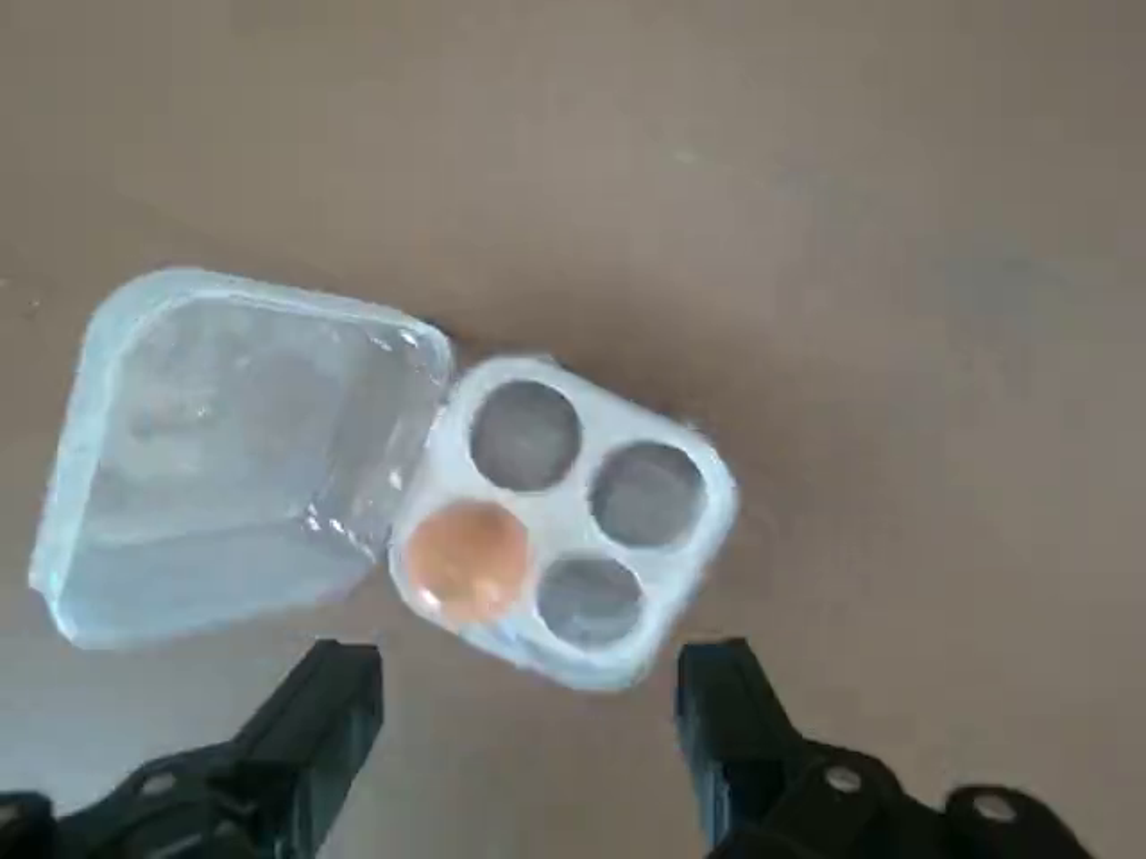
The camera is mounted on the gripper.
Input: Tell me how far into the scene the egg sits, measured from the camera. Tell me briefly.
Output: It's about 22.4 centimetres away.
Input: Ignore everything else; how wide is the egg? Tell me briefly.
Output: 4.0 centimetres wide.
